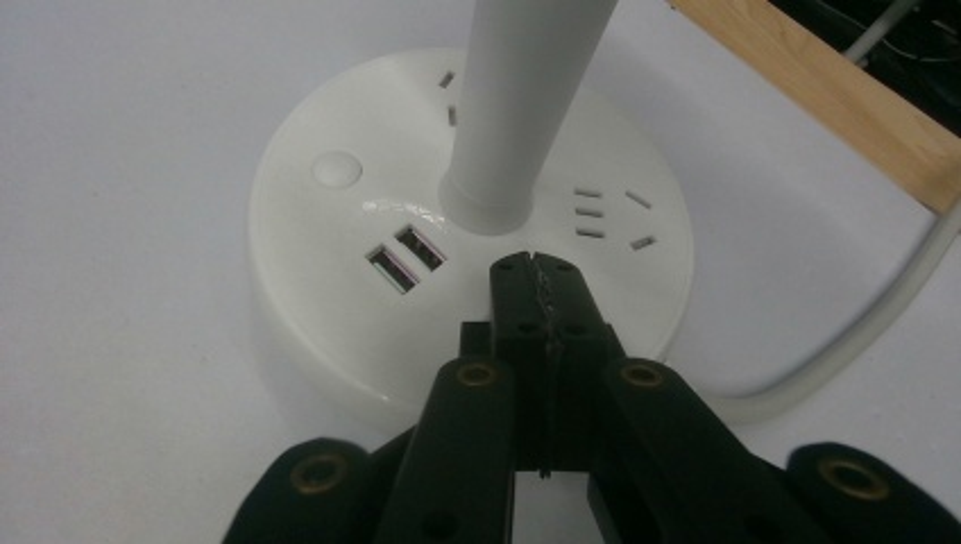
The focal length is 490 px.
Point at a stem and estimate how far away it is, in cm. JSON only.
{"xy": [533, 103], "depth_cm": 7.7}
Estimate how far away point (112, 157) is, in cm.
14.8
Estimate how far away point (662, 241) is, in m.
0.129
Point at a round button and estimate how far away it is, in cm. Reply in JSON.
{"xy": [338, 171], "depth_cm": 12.3}
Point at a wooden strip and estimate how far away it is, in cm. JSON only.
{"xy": [817, 91], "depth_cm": 25.5}
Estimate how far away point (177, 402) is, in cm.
11.9
